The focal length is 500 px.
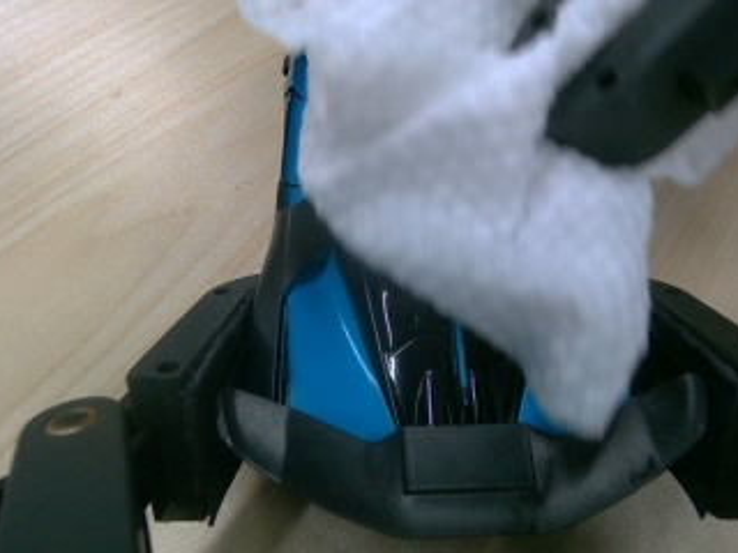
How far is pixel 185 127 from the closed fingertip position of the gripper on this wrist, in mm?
88

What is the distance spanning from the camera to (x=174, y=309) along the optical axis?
0.11 meters

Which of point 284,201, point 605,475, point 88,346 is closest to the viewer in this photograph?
point 605,475

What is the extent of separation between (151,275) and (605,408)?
0.10 m

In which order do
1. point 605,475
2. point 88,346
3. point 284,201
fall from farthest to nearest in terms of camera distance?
point 88,346 → point 284,201 → point 605,475

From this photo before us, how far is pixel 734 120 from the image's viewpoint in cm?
8.2

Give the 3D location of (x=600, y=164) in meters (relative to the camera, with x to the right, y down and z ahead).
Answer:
(0.034, -0.016, 0.071)

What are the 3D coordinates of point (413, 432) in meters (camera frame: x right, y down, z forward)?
(0.006, 0.019, 0.061)

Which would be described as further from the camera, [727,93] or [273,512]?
[273,512]

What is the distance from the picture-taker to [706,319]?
70 millimetres

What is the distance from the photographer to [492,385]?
0.07 metres

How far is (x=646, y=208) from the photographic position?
0.07 m

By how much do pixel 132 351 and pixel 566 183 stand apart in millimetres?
93

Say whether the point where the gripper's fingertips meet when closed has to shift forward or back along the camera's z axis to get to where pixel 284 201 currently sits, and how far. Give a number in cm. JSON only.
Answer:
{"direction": "back", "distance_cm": 2.4}

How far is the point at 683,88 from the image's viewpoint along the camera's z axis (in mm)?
66

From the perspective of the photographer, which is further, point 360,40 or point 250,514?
point 250,514

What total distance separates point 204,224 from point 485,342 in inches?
3.23

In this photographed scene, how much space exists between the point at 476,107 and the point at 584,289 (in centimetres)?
2.8

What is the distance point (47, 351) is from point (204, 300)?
0.05m

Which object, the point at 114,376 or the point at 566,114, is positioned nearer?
the point at 566,114

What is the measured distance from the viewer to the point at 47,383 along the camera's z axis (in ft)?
0.35

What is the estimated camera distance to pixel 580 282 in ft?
0.21

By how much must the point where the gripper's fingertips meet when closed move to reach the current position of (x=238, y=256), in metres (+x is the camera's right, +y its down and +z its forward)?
(-0.046, -0.012, 0.007)

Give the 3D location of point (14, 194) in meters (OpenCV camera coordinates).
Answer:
(-0.091, -0.021, 0.132)

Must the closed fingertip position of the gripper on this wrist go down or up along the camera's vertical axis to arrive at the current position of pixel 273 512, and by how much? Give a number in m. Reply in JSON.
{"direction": "down", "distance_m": 0.036}

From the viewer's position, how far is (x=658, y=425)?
0.189ft
